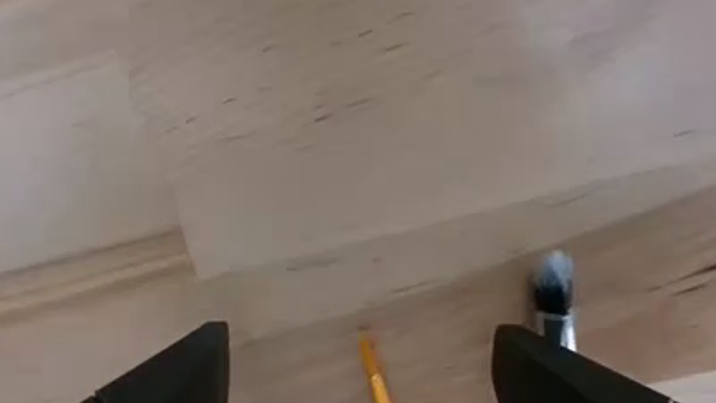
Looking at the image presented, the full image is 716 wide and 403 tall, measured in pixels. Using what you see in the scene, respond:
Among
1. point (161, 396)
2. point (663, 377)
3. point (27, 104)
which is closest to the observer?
point (161, 396)

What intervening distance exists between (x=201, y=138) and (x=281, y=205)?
1.8cm

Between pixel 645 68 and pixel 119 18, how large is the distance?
89mm

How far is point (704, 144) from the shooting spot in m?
0.109

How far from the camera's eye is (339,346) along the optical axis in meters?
0.113

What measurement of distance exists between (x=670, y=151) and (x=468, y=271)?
0.041m

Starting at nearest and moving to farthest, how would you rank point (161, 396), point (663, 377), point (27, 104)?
point (161, 396) → point (27, 104) → point (663, 377)

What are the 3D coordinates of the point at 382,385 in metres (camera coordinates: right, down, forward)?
(0.005, 0.037, 0.116)

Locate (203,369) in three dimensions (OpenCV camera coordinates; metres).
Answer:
(-0.023, 0.025, 0.083)

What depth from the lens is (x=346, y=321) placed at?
0.112 m

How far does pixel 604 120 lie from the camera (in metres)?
0.107

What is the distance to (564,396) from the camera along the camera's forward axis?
0.079 metres

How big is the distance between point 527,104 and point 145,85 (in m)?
0.065

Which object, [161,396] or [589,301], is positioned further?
[589,301]

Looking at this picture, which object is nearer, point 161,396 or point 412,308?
point 161,396

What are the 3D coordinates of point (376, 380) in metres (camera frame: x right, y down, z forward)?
(0.004, 0.036, 0.115)

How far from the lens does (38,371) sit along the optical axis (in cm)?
10.9

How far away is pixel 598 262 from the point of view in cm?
11.3

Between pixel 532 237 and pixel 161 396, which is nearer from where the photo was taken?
pixel 161 396

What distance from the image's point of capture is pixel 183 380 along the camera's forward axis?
0.249 feet

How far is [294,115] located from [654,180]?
6.6cm

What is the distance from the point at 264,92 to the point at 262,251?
0.029 meters

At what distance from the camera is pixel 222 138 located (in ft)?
0.333
